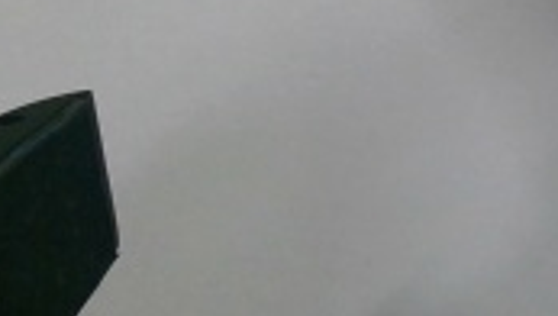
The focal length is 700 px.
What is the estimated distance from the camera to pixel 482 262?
5.98 inches

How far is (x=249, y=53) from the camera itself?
7.71 inches

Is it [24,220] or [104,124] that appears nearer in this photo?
[24,220]

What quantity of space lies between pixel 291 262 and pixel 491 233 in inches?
1.81

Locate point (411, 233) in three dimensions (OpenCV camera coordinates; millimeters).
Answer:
(31, 17, 159)

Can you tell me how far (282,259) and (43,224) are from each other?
3.30 inches

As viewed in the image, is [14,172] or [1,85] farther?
[1,85]

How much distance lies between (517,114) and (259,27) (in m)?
0.08

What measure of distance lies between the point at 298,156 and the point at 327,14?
0.156ft

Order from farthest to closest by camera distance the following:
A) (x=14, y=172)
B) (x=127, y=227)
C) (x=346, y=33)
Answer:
(x=346, y=33)
(x=127, y=227)
(x=14, y=172)

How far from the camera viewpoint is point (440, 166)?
0.546ft

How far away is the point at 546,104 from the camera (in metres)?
0.17

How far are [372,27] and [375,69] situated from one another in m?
0.01

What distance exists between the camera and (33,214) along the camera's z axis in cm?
8.2

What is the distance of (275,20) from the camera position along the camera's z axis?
0.20 metres

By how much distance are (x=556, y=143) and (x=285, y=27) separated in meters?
0.08

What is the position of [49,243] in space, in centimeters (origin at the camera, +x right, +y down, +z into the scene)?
(-2.6, 1.0, 8.5)

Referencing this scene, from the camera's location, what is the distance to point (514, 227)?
0.15 meters

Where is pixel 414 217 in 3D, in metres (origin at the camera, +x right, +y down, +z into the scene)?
(0.032, 0.014, 0.161)

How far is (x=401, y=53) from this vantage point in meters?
0.19

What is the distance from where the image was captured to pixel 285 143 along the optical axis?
17.8cm

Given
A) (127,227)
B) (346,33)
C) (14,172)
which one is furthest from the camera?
(346,33)

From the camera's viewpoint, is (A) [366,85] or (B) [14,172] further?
(A) [366,85]
